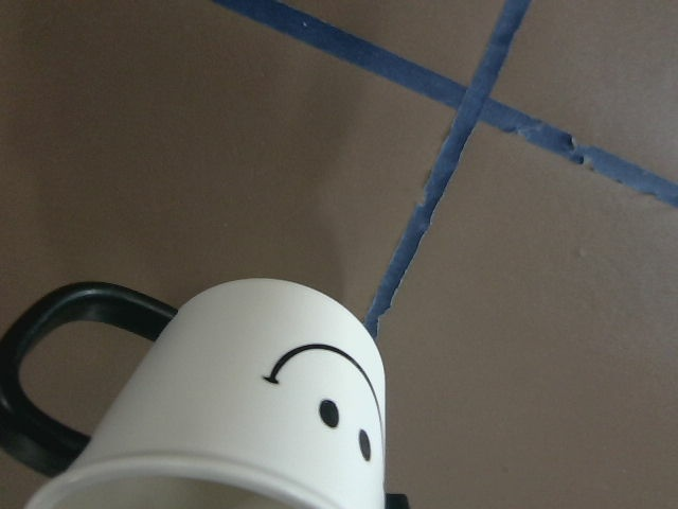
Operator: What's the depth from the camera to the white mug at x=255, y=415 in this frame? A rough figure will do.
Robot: 4 inches.
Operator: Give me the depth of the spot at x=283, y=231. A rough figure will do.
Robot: 8 inches.
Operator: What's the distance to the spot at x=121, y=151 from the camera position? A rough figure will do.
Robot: 8 inches.
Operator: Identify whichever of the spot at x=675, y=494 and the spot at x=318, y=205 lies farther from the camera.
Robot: The spot at x=675, y=494.
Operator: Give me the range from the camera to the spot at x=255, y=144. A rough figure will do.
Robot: 8 inches.
